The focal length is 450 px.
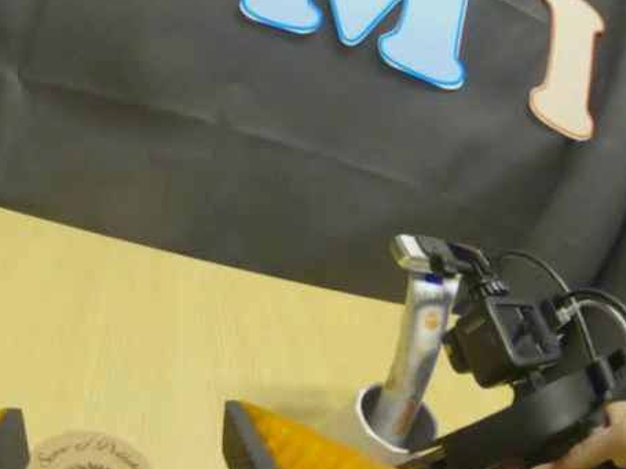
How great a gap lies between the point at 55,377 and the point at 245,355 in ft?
0.724

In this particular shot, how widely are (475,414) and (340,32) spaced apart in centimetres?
67.3

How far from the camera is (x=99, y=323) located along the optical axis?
0.420m

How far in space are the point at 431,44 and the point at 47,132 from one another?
67.1 cm

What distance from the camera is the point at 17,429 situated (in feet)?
0.366

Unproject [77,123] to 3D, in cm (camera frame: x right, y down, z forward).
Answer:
(-35.6, -20.2, 59.4)

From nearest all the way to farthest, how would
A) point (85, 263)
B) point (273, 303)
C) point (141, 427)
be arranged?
point (141, 427) < point (85, 263) < point (273, 303)

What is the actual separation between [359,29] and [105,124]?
45.2cm

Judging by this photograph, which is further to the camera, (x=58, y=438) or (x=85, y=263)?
(x=85, y=263)

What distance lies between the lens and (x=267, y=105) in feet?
2.162

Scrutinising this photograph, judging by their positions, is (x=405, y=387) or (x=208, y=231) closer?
(x=405, y=387)

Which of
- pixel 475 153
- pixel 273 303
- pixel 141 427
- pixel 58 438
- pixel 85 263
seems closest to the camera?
pixel 58 438

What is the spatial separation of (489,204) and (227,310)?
54.9 centimetres

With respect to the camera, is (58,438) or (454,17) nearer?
(58,438)

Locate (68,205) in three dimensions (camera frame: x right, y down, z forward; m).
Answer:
(-0.402, -0.054, 0.646)

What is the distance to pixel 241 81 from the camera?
634 mm

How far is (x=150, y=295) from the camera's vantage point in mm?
512

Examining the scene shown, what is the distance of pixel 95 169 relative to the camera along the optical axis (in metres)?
0.634

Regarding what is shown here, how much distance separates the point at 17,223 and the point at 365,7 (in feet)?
2.187

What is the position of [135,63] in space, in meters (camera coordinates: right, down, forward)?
(-0.250, -0.297, 0.582)

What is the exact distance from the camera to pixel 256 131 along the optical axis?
672 millimetres

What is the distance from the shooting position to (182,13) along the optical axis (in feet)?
1.866

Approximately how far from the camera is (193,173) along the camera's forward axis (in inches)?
26.65
